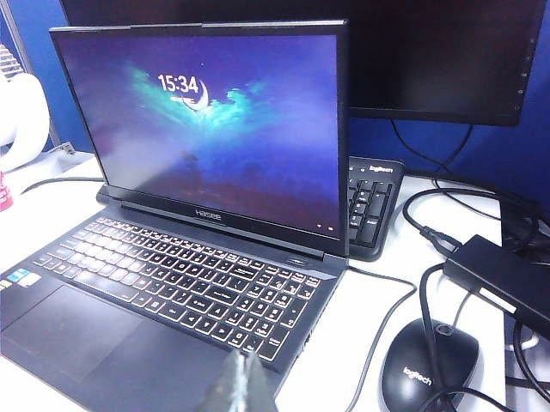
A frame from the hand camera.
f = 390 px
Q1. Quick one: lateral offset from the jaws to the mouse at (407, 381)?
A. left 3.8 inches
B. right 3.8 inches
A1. B

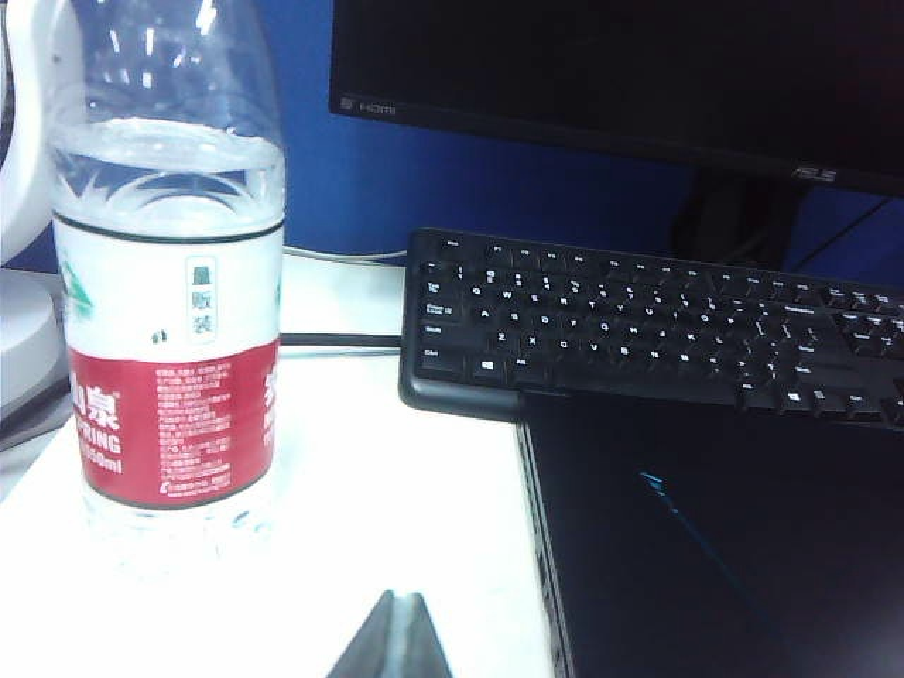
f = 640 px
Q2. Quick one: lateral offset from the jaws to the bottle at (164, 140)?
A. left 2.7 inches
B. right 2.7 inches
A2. A

